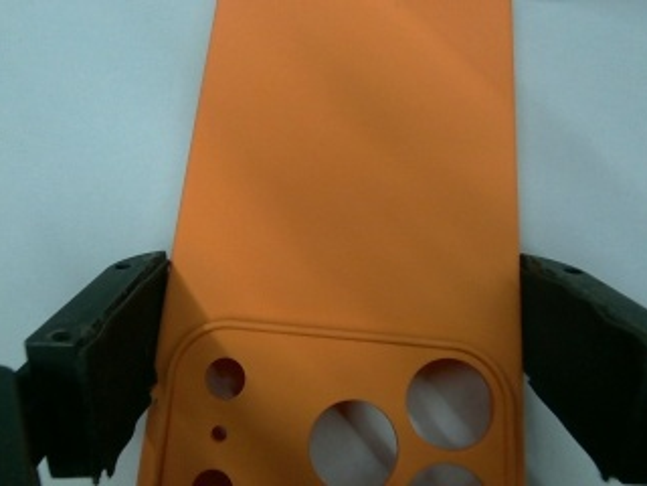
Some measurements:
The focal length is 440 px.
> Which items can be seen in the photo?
An orange phone case and two black gripper jaws
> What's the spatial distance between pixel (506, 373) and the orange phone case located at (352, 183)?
4.4 centimetres
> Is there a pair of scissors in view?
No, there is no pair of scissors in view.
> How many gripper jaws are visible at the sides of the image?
Two gripper jaws
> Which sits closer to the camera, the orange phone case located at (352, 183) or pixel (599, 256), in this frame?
The orange phone case located at (352, 183)
